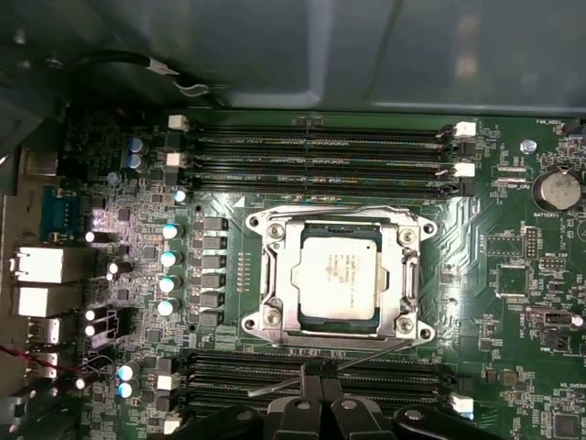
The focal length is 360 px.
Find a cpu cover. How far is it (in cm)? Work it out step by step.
Location: (336, 217)
Opposite edges: (260, 274), (419, 280)
Apparent size = √((419 − 260)² + (280 − 274)²) = 159 px
Physical size ≈ 8.4 cm
Depth = focal length × physical size / apparent size = 360 × 8.4 / 159 = 19.0 cm
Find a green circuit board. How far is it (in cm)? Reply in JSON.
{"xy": [513, 229], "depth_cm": 19.3}
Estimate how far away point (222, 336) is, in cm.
19.9
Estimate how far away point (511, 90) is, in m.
0.17
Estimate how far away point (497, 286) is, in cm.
19.2
